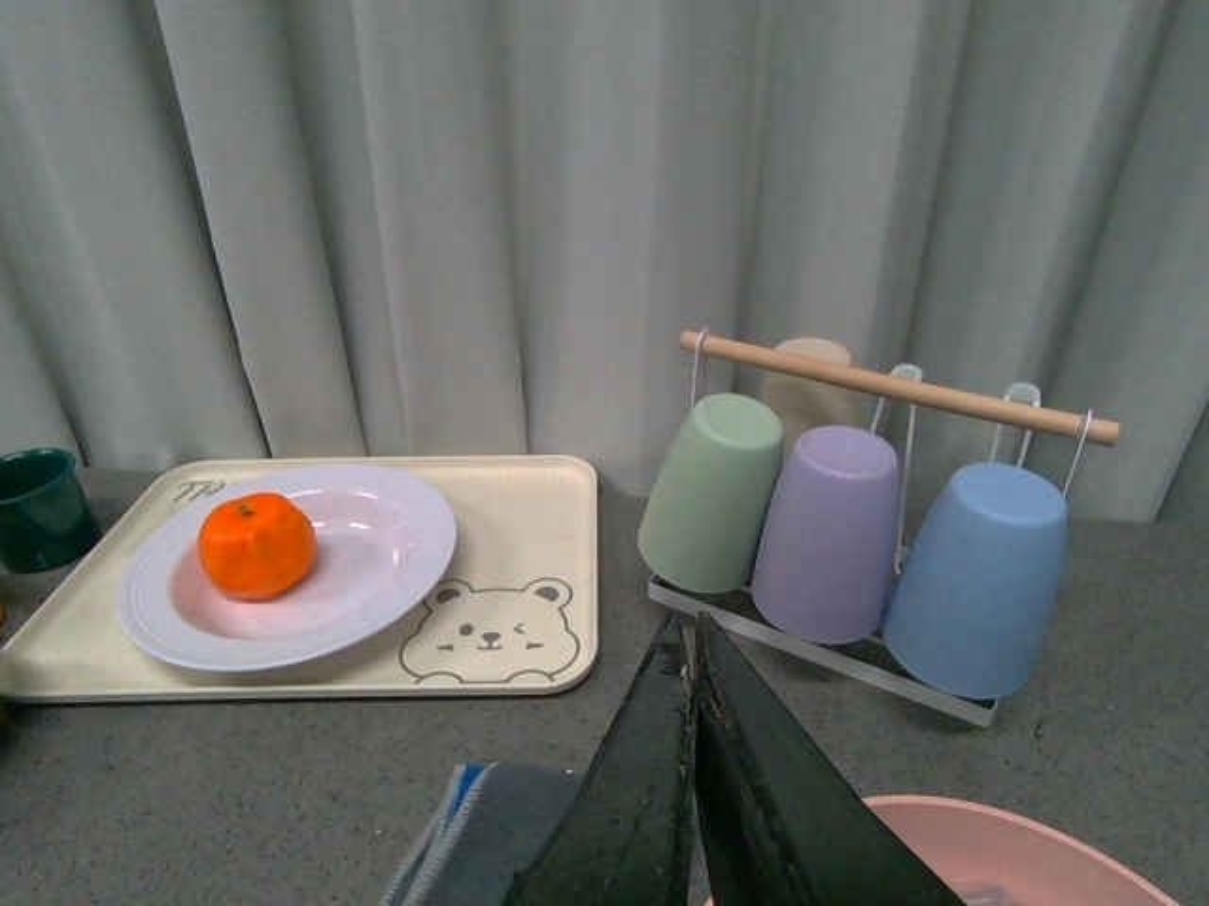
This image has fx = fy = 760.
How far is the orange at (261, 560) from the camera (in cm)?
53.1
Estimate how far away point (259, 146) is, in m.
0.510
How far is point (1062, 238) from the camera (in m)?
0.514
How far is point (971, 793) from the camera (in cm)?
40.0
